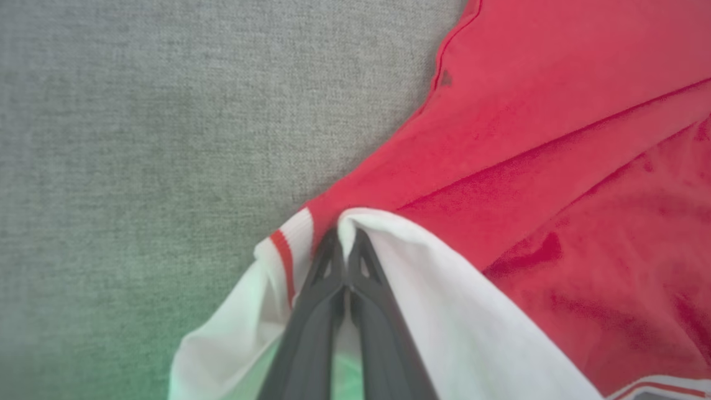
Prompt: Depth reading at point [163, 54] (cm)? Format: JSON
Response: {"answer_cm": 9.2}

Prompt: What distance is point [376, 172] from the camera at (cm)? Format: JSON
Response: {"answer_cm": 10.4}

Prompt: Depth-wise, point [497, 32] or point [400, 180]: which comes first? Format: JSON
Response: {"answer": "point [400, 180]"}

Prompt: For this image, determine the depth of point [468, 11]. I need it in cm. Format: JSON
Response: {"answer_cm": 12.8}

